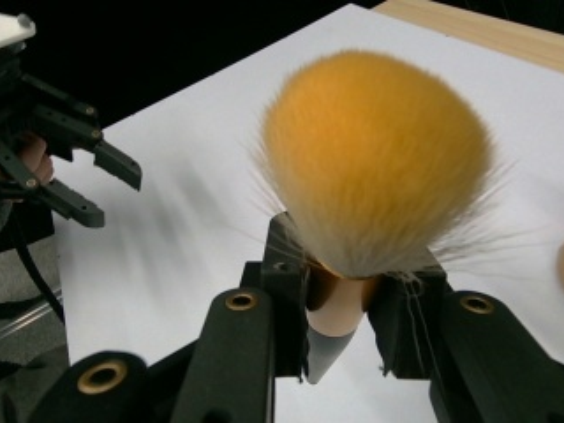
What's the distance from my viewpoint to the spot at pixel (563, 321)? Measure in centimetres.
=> 21.4 centimetres
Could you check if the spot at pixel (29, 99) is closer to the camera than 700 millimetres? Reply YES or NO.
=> YES
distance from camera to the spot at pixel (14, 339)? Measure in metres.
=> 1.215 metres
